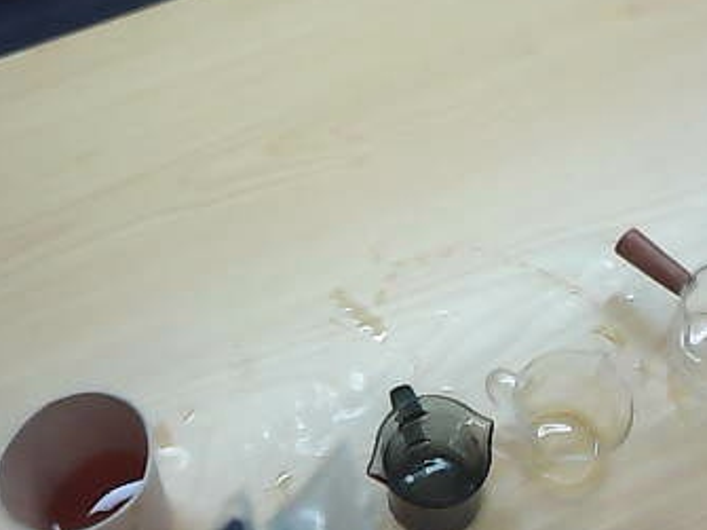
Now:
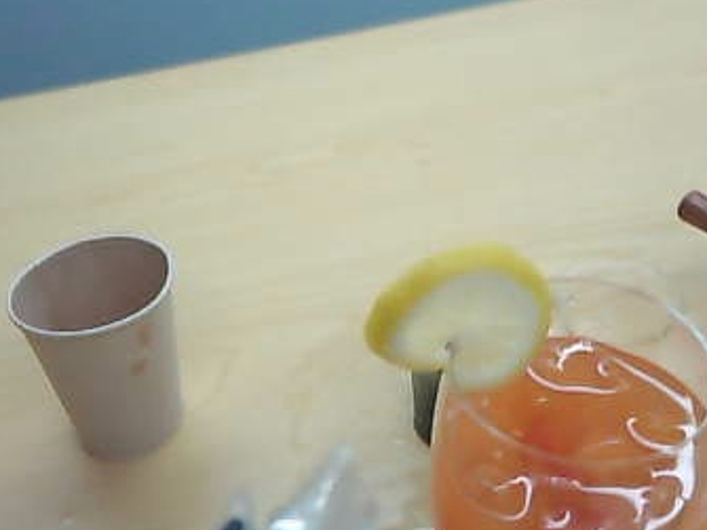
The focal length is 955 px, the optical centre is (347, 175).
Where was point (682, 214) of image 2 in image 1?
[622, 251]
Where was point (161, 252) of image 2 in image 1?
[130, 408]
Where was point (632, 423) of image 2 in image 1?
out of view
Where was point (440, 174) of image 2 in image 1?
[377, 178]
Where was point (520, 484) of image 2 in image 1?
out of view
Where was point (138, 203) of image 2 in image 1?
[75, 241]
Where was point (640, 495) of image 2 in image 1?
out of view
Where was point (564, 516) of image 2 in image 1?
out of view
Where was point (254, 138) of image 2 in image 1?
[180, 138]
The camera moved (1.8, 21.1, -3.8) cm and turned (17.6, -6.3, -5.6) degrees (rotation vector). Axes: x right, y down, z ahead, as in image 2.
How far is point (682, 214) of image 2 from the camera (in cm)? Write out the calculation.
Match in image 1: (622, 251)
Lens distortion: small
With the camera's turn undone = (622, 251) rotated by (-17.6, 6.3, 5.6) degrees = (744, 610)
Disparity in y = 610 − 214 = 396 px
Pixels from centre = 610 − 175 = 435 px
Depth = (focal length × move down − pixels from centre × move ahead) / disparity = (955 × 21.1 − 435 × (-3.8)) / 396 = (20150.5 − (-1653)) / 396 = 21803.5 / 396 = 55.1 cm
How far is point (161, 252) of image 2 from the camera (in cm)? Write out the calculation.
Match in image 1: (130, 408)
Lens distortion: small
With the camera's turn undone = (130, 408) rotated by (-17.6, 6.3, 5.6) degrees = (179, 725)
Disparity in y = 725 − 252 = 473 px
Pixels from centre = 725 − 175 = 550 px
Depth = (focal length × move down − pixels from centre × move ahead) / disparity = (955 × 21.1 − 550 × (-3.8)) / 473 = (20150.5 − (-2090)) / 473 = 22240.5 / 473 = 47.0 cm
